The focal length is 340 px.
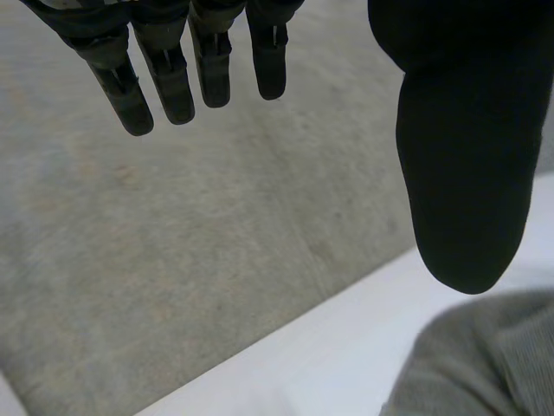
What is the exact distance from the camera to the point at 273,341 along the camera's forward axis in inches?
26.02

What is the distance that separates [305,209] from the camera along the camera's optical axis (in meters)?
0.712

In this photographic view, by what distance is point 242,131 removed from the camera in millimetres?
671

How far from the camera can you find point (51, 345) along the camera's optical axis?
58.7 cm

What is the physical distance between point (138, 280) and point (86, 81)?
0.365m

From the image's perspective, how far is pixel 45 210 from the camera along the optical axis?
1.901 feet

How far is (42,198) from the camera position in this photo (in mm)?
578

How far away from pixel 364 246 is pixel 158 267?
17.01 inches

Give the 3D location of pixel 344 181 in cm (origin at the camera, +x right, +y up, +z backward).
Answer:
(14.3, 6.3, -73.4)

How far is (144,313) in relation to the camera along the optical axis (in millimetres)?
627

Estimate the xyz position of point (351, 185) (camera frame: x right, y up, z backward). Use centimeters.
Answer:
(16.1, 5.6, -73.9)

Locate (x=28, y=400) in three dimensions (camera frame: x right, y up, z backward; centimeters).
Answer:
(-42.8, -32.6, -57.9)

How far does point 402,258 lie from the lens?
762 millimetres

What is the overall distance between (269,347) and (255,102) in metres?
0.479

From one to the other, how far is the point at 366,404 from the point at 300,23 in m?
0.699

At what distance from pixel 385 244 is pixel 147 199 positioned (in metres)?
0.513

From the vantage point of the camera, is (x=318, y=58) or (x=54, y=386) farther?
(x=318, y=58)

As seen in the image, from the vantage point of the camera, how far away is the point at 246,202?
2.218 feet

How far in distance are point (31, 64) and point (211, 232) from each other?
0.419 meters

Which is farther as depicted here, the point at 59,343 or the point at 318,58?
the point at 318,58
